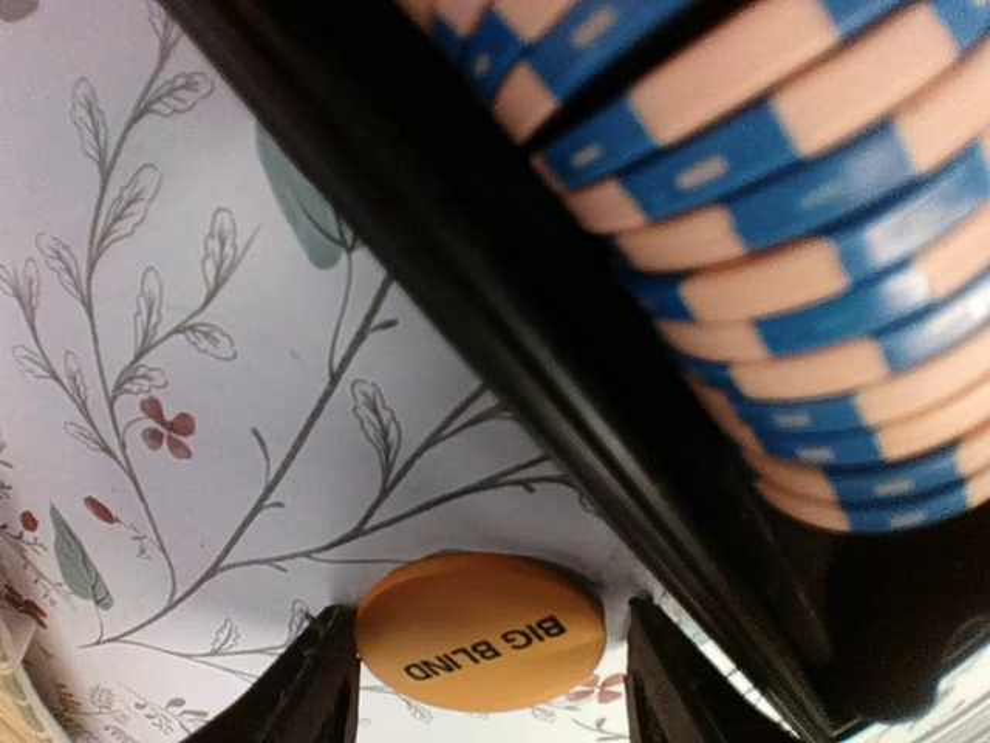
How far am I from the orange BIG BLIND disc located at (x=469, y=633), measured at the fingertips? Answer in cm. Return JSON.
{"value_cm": 0.8}

